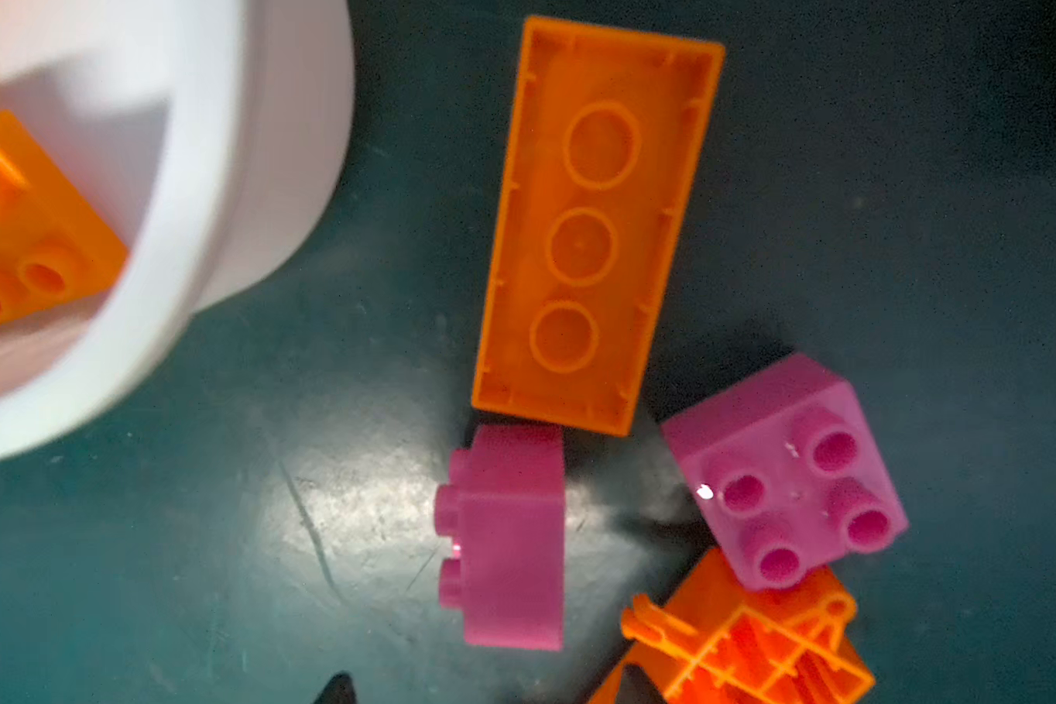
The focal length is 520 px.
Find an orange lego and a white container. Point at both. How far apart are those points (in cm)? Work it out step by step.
Orange lego: pixel (614, 94), depth ≈ 8.9 cm
White container: pixel (196, 55), depth ≈ 4.5 cm
Offset across the image ≈ 5.2 cm
Depth offset = 8.9 − 4.5 = 4.4 cm
Total distance = √(offset across the image² + depth offset²) = √(5.2² + 4.4²) = 6.8 cm
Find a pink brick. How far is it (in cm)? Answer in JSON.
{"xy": [774, 448], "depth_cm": 9.8}
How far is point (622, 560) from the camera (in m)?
0.129
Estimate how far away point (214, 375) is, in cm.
12.6
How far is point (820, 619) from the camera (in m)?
0.104
